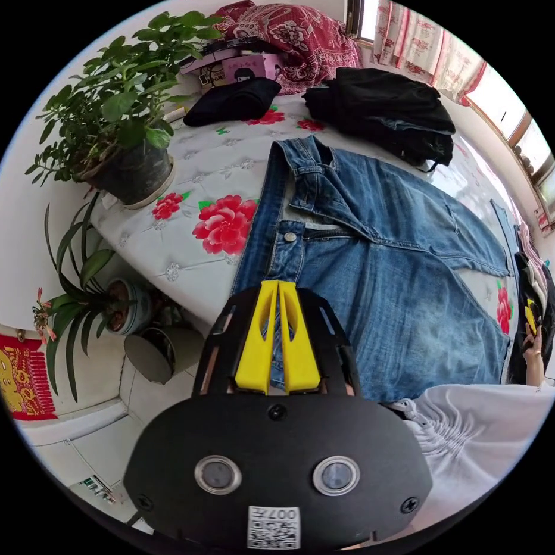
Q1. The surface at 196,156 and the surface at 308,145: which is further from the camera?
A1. It would be the surface at 196,156.

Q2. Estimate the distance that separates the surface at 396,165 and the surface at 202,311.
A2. Best guess: 63.9 centimeters.

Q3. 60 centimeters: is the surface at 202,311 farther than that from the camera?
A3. No.

